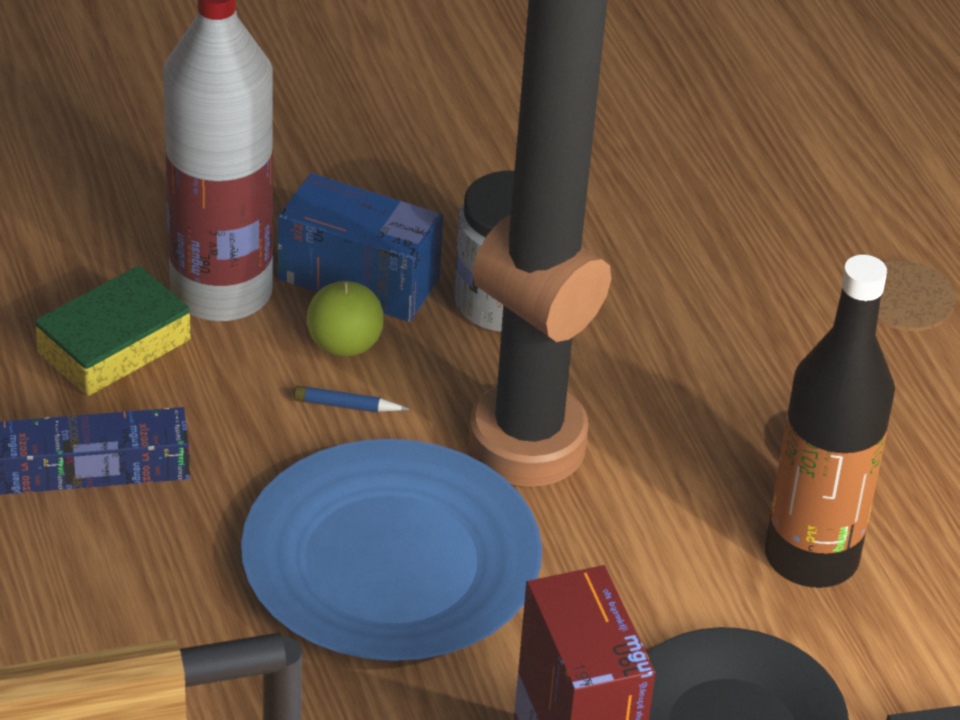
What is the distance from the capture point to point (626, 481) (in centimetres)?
235.1

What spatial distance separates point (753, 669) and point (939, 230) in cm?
56.5

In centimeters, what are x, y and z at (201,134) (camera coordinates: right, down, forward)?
(-22.3, -18.0, 232.6)

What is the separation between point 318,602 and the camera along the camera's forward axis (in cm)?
223.2

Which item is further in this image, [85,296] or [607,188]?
[607,188]

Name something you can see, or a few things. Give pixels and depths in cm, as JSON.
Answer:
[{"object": "plate", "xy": [391, 549], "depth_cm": 227.9}, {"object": "bottle", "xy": [833, 441], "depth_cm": 216.7}]

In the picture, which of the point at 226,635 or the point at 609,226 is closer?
the point at 226,635

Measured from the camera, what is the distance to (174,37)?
9.005 feet

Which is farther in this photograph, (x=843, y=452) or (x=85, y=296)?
(x=85, y=296)

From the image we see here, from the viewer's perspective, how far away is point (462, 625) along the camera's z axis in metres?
2.21

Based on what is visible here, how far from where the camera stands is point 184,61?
2.31 m

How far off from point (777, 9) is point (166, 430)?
0.84 meters

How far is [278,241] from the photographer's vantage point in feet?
8.12

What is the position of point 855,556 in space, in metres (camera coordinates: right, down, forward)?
(0.293, 0.153, 2.272)

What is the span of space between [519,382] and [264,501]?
22.1cm

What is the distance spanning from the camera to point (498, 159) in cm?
263.8

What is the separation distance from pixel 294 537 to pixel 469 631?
169mm

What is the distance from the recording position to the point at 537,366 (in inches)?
89.45
